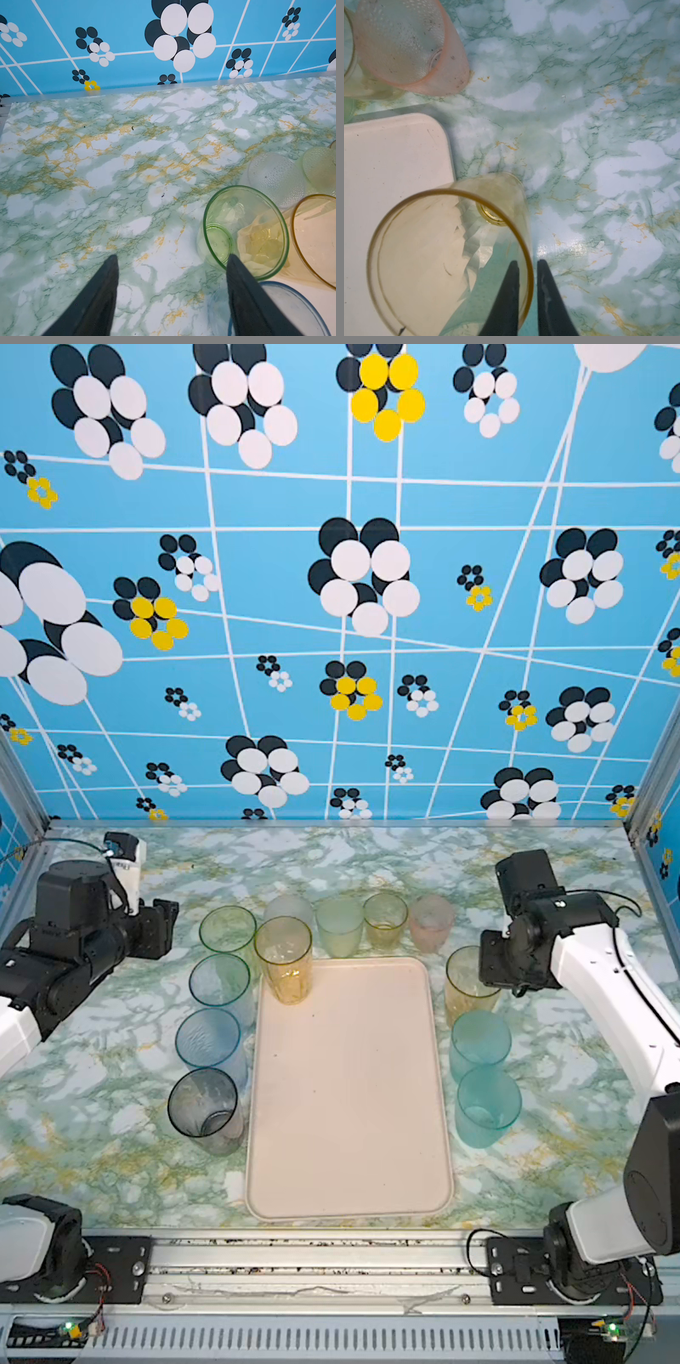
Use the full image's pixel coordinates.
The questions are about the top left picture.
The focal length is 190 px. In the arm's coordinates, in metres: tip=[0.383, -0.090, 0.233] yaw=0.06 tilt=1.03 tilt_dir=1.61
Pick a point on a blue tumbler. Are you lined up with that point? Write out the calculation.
Blue tumbler: at (304, 311)
Going straight down, the gripper lands at: (162, 277)
Offset right in the image ≈ 0.119 m
Offset up in the image ≈ -0.026 m
Image right, in the arm's axes = (cos(yaw), sin(yaw)) = (cos(0.06), sin(0.06)) = (0.998, 0.060)
Image up, in the arm's axes = (-sin(yaw), cos(yaw)) = (-0.060, 0.998)
Move = offset right × image right + offset up × image up = 0.119 × (0.998, 0.060) + (-0.026) × (-0.060, 0.998) = (0.120, -0.019) m
New position = tip + move = (0.383, -0.090) + (0.120, -0.019) = (0.503, -0.109) m
Distance to move = √(0.120² + (-0.019)²) = 0.121 m
Lined up (within 0.02 m)? 0.121 ≥ 0.02, so no
